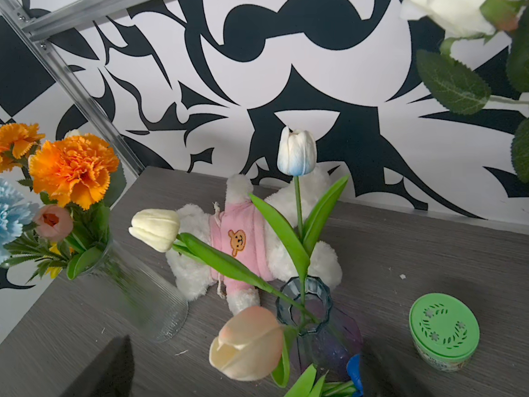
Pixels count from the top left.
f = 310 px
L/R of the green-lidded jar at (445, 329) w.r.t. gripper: Right
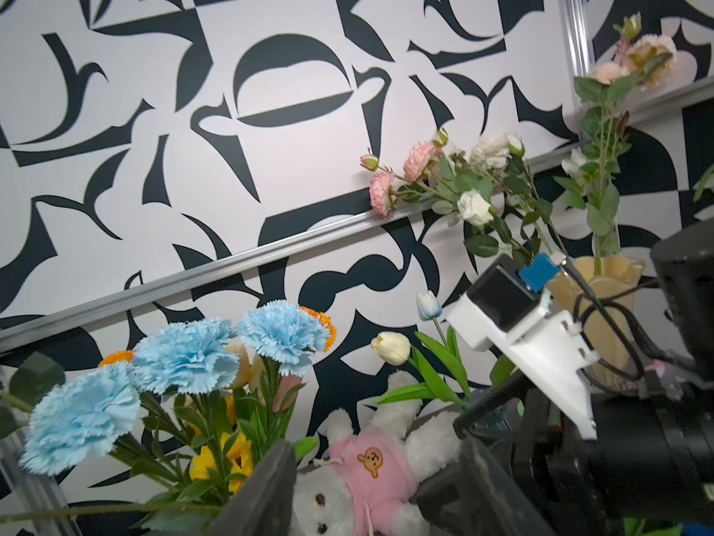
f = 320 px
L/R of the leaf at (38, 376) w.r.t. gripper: Left
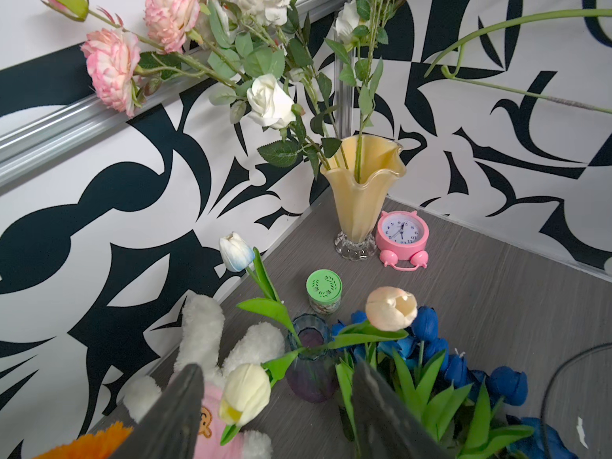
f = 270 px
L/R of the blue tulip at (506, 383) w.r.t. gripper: Right
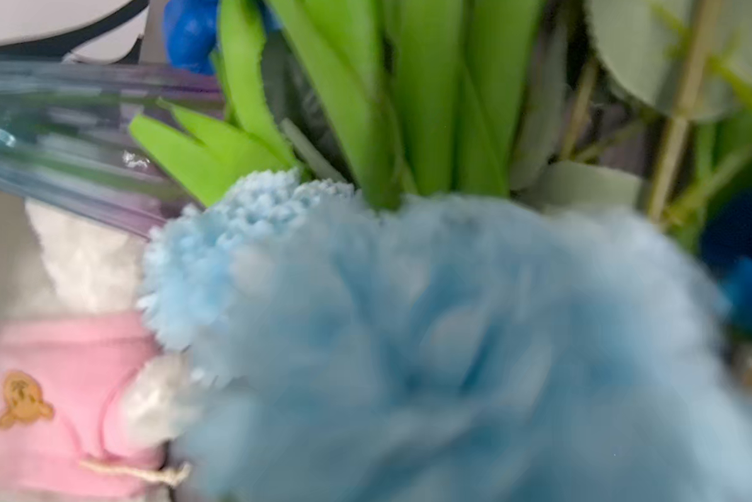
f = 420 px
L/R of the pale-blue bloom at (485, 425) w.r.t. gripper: Right
